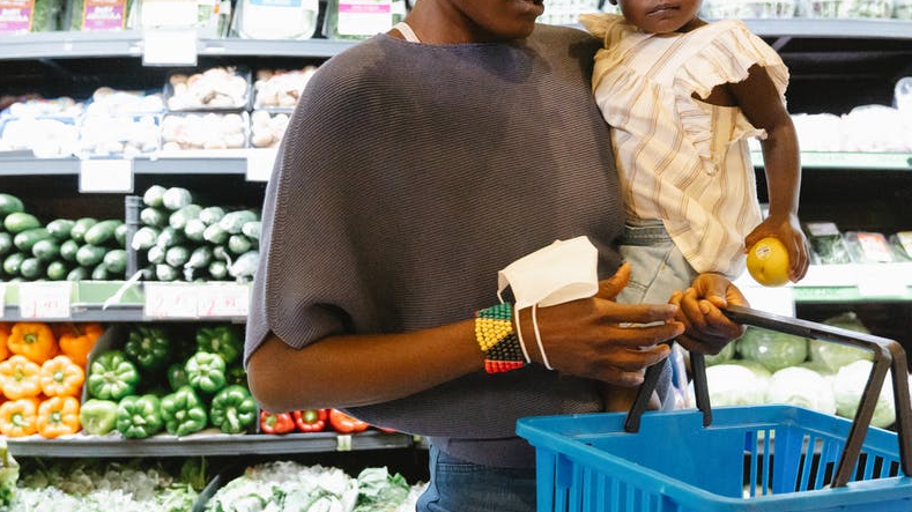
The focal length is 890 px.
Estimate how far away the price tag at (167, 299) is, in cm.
299.0
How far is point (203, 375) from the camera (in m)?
3.156
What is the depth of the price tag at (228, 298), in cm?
298.2
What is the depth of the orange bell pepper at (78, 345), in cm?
344.9
